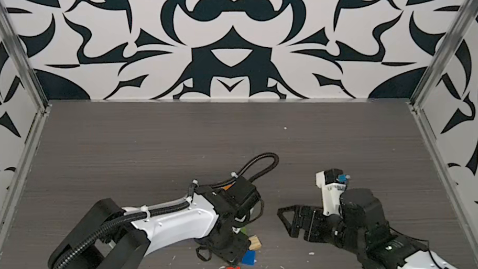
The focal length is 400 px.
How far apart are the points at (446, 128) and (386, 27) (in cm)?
34.4
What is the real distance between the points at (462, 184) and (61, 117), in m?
1.190
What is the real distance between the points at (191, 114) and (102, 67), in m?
0.298
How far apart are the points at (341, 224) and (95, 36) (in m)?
0.810
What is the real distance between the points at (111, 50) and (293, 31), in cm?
51.9
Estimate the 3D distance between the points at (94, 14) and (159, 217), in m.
0.706
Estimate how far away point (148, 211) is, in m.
0.559
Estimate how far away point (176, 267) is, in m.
0.909
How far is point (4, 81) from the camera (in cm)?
108.1
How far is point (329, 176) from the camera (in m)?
0.785
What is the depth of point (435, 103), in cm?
123.1
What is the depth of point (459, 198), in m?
1.075
